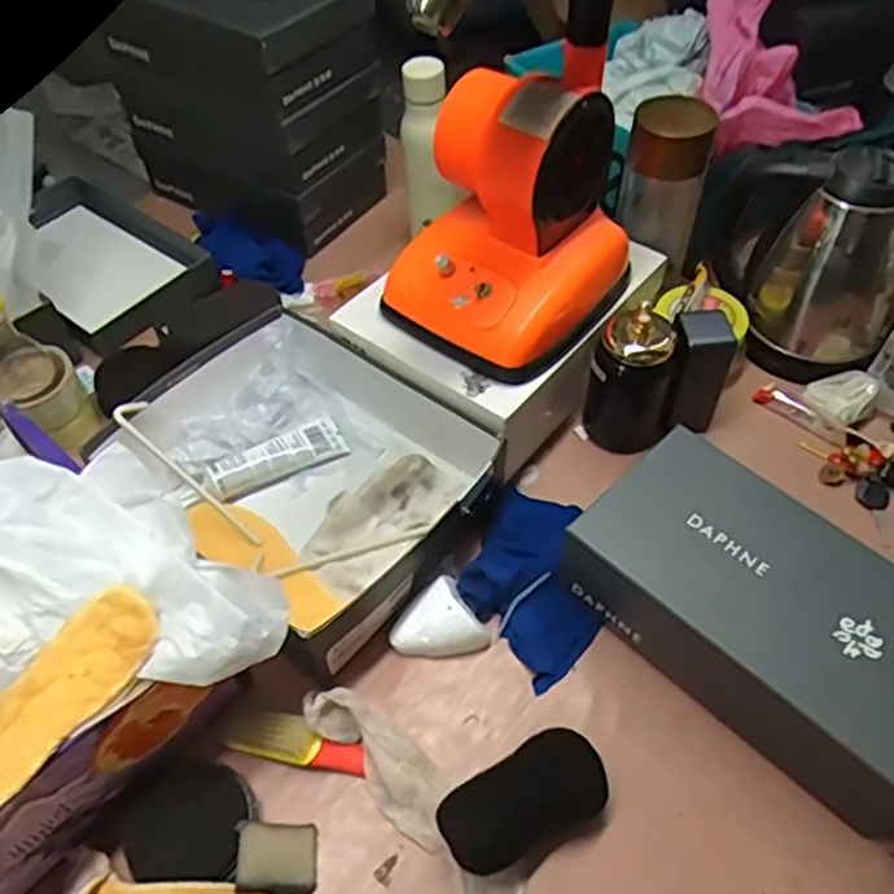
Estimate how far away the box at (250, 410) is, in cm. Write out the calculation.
Edges: (180, 364), (418, 591)
True size ≈ 31.4 cm
Size in the image = √((418 - 180)² + (591 - 364)²) = 329 px
Focal length ≈ 770 px
Distance = focal length · true size / size in the image = 770 · 31.4 / 329 = 73.5 cm
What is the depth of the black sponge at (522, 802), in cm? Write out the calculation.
Edges: (447, 845), (600, 756)
True size ≈ 13.3 cm
Size in the image = √((600 - 447)² + (845 - 756)²) = 177 px
Distance = focal length · true size / size in the image = 770 · 13.3 / 177 = 57.9 cm
